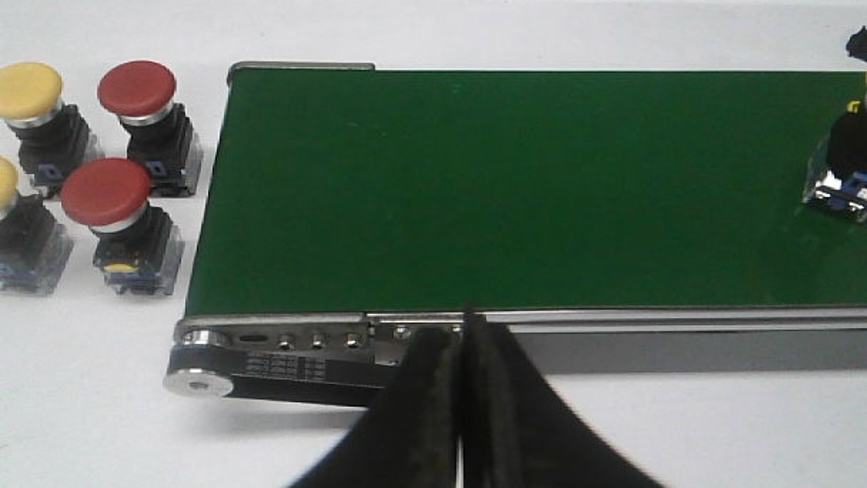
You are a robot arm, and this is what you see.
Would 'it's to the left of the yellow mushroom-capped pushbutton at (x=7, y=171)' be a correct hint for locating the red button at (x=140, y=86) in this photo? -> No
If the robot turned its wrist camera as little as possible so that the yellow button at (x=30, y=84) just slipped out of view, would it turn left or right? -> Right
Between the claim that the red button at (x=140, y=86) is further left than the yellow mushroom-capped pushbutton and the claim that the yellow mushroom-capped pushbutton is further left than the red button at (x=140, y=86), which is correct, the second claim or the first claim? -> The second claim
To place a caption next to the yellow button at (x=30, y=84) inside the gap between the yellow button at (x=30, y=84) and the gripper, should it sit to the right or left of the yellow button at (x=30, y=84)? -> Right
